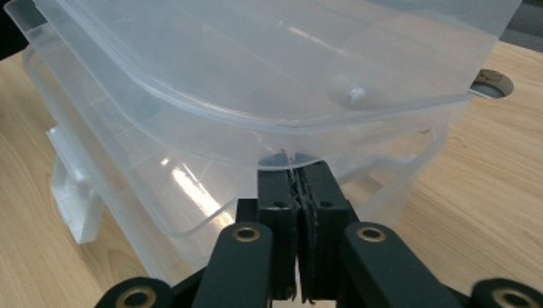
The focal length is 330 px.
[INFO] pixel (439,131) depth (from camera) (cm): 30.3
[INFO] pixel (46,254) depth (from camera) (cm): 27.0
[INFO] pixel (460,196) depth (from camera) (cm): 27.5
